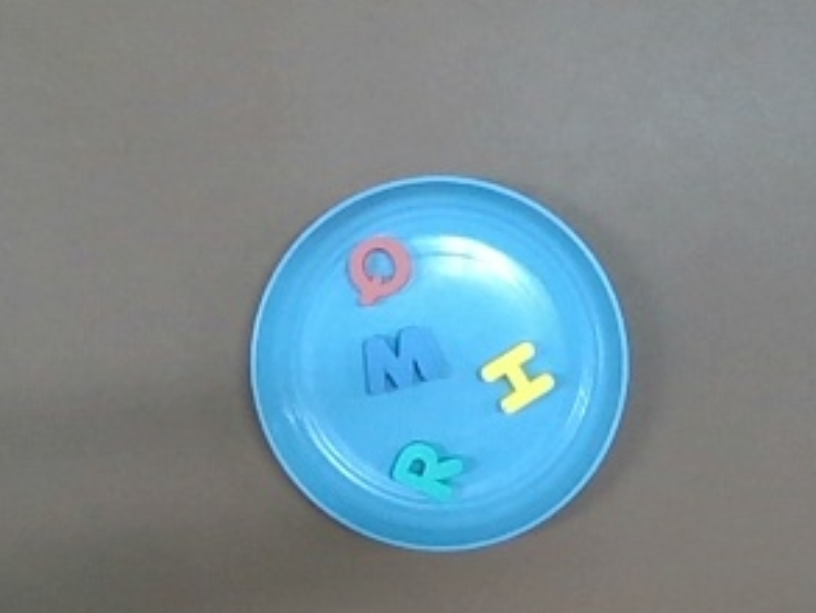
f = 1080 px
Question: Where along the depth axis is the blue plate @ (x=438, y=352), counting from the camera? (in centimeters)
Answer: ~58.0 cm

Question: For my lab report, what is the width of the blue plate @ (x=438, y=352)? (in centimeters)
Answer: ~19.7 cm

